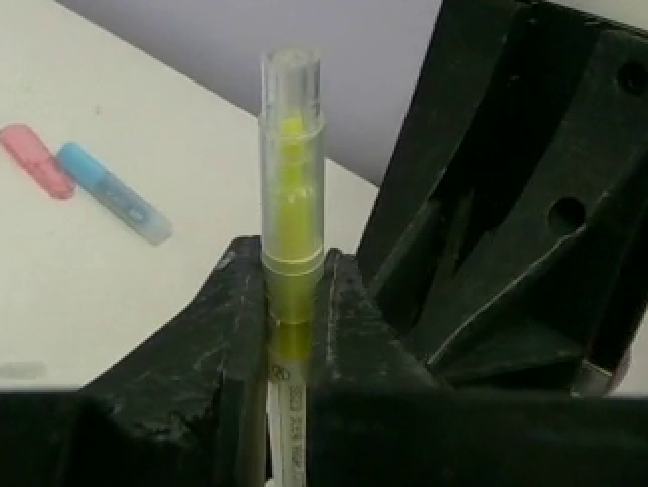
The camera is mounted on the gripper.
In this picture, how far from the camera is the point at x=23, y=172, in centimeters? 64.0cm
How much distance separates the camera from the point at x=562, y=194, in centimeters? 17.2cm
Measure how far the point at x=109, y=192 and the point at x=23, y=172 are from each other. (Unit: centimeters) 7.1cm
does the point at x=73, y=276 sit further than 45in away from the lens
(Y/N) N
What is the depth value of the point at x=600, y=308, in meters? 0.189m
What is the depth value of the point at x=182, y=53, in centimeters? 85.8cm
